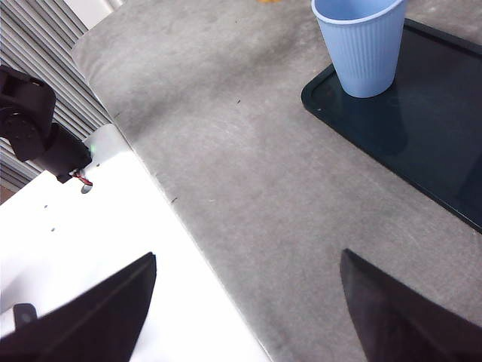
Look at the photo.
Q: how far are the fingertips from the tray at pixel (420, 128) in m? Format: JSON
Answer:
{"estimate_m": 0.277}
